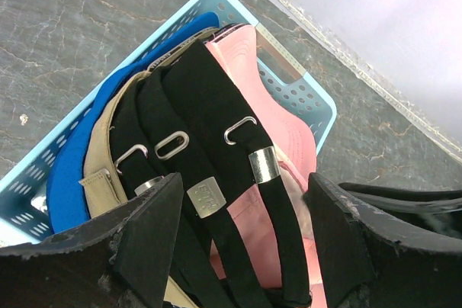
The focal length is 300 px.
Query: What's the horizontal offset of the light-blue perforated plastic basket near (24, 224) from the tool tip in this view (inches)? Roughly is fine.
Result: 6 to the left
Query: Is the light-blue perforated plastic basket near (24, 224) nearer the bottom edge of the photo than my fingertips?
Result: yes
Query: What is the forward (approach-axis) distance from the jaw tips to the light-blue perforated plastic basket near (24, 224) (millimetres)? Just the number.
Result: 12
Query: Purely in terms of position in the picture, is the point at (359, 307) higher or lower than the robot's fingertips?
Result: lower
